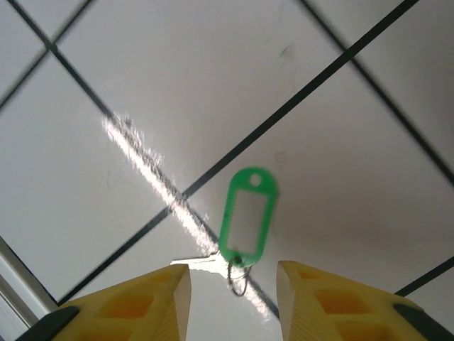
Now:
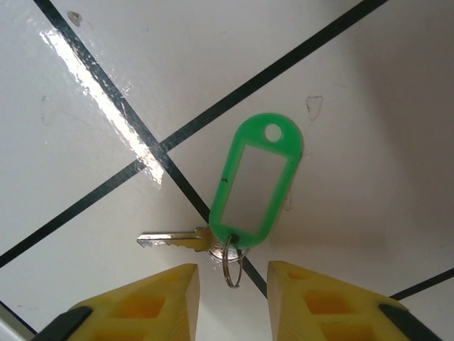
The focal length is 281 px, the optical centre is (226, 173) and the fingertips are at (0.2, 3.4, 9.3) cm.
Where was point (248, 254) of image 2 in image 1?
[250, 271]
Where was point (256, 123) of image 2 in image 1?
[243, 174]
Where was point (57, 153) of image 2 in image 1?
[116, 206]
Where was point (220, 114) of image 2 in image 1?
[219, 171]
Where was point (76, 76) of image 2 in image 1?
[128, 156]
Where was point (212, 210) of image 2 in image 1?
[220, 238]
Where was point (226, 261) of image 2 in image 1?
[232, 275]
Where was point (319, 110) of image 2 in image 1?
[284, 161]
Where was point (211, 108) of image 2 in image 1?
[213, 167]
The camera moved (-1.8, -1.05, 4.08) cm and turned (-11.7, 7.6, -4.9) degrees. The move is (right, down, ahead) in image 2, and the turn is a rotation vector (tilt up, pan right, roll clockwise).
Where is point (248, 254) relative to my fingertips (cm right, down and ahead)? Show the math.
Same point in image 1: (250, 271)
Lens distortion: small
Corrected for the turn = (250, 271) rotated by (11.7, -7.6, 4.9) degrees = (207, 210)
Parallax in y = 210 − 254 = -44 px
Pixels from centre = 210 − 173 = 37 px
Depth = (focal length × move down − pixels from centre × move ahead) ÷ parallax = (281 × (-1.05) − 37 × 4.08) ÷ (-44) = (-295.05 − 150.96) ÷ (-44) = -446.01 ÷ (-44) = 10.1 cm
Right of the camera = (x − centre x) × depth ÷ focal length = (248 − 226) × 10.1 ÷ 281 = 0.8 cm
Down from the camera = (y − centre y) × depth ÷ focal length = (254 − 173) × 10.1 ÷ 281 = 2.9 cm
Offset = (right, down, depth) − fingertips = (0.8, 2.9, 10.1) − (0.2, 3.4, 9.3) = (0.6, -0.5, 0.8) cm
Would the fingertips close on that exact spot? maybe
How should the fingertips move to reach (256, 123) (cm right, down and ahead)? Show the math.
Same point in image 1: (243, 174)
Lens distortion: small
Corrected for the turn = (243, 174) rotated by (11.7, -7.6, 4.9) degrees = (208, 116)
Parallax in x = 208 − 256 = -48 px
Pixels from centre = 208 − 226 = -18 px
Depth = (focal length × move right − pixels from centre × move ahead) ÷ parallax = (281 × (-1.8) − (-18) × 4.08) ÷ (-48) = (-505.8 − (-73.44)) ÷ (-48) = -432.36 ÷ (-48) = 9.0 cm
Right of the camera = (x − centre x) × depth ÷ focal length = (256 − 226) × 9.0 ÷ 281 = 1.0 cm
Down from the camera = (y − centre y) × depth ÷ focal length = (123 − 173) × 9.0 ÷ 281 = -1.6 cm
Offset = (right, down, depth) − fingertips = (1.0, -1.6, 9.0) − (0.2, 3.4, 9.3) = (0.8, -5.0, -0.3) cm
Would the fingertips close on that exact spot? no
